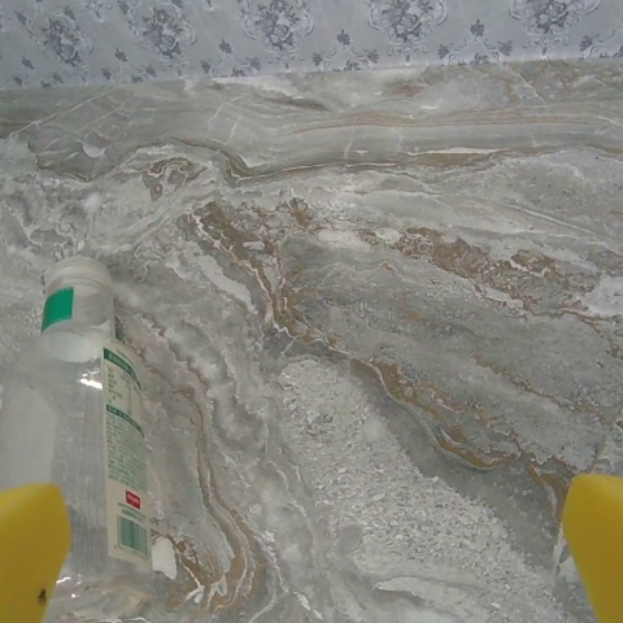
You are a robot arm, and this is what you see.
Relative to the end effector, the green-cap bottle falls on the left.
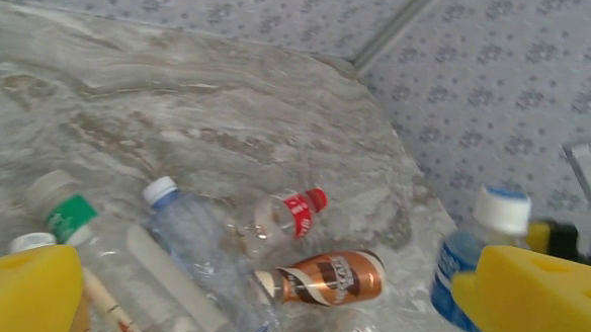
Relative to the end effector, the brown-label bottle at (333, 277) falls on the right.
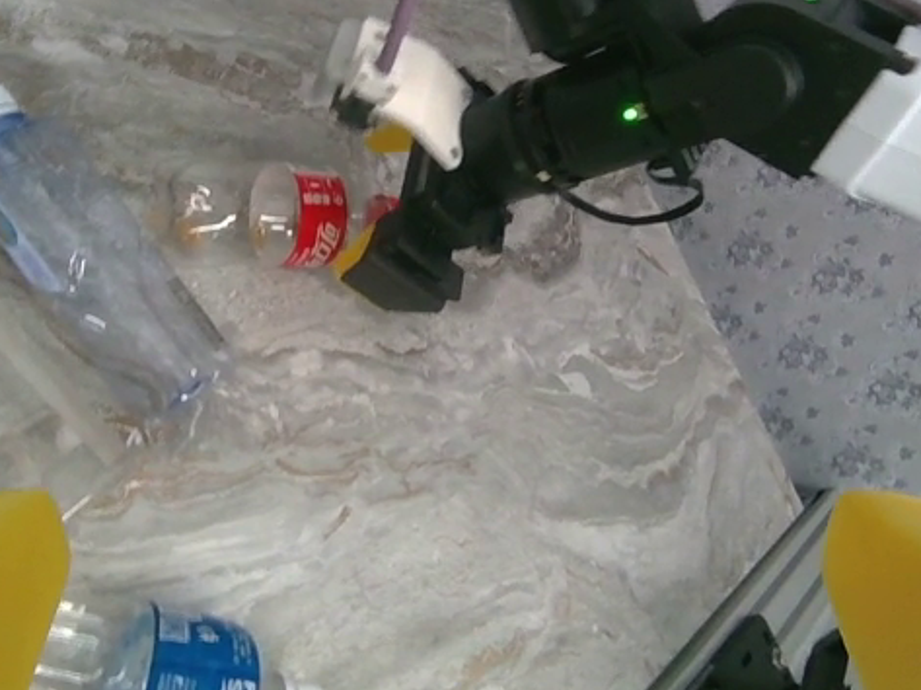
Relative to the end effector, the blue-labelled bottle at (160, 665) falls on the left.
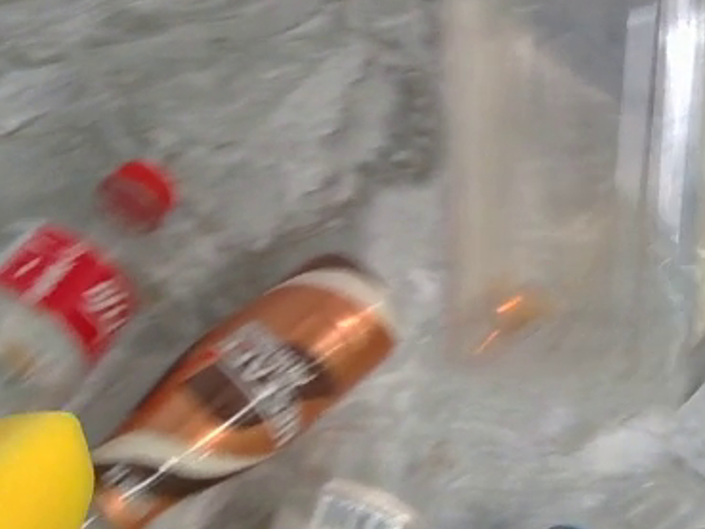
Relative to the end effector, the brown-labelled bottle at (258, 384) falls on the left.
